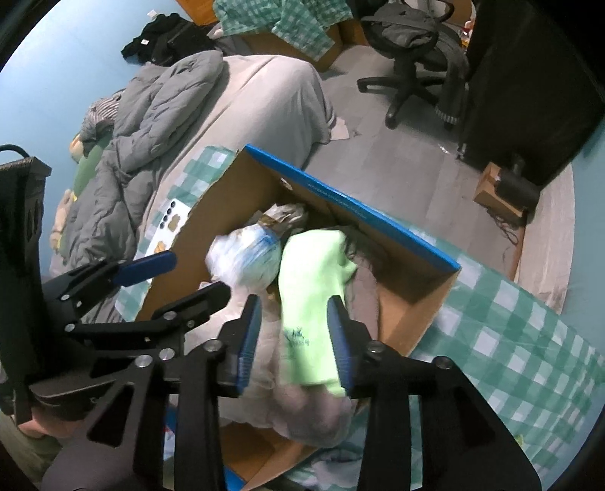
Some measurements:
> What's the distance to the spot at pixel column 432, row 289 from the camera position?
About 7.0 inches.
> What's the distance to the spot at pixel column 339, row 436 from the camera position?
About 4.5 inches.
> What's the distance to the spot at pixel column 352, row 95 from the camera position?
About 45.2 inches.
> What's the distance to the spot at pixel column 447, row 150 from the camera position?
About 35.2 inches.
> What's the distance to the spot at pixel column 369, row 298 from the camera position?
About 7.7 inches.
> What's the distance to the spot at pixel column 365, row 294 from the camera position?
About 7.8 inches.
